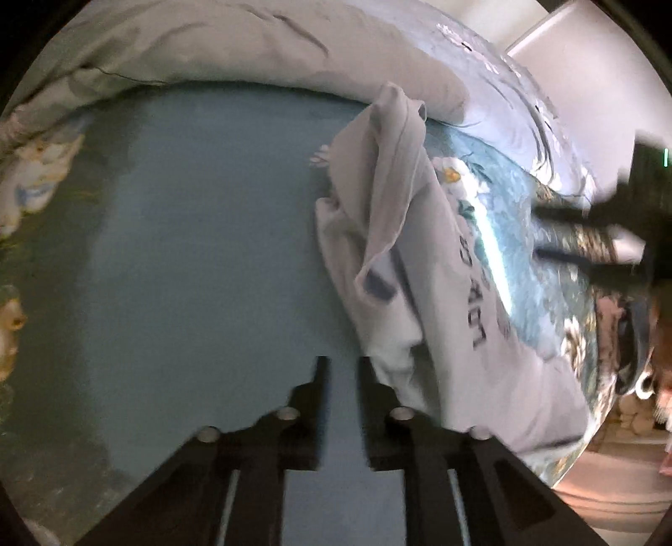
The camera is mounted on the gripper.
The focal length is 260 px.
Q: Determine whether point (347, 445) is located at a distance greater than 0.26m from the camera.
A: No.
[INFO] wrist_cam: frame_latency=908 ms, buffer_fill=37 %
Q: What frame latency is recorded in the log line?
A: 908 ms
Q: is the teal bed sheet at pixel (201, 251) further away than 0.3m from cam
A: No.
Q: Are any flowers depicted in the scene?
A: Yes, flowers are depicted in the scene.
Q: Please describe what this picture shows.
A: A black gripper is positioned above a crumpled pale grey piece of fabric with dark lettering, which lies on a blue-teal sheet with a floral pattern, with rolled-up bedding along the top.
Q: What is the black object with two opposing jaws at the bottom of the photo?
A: It is a gripper.
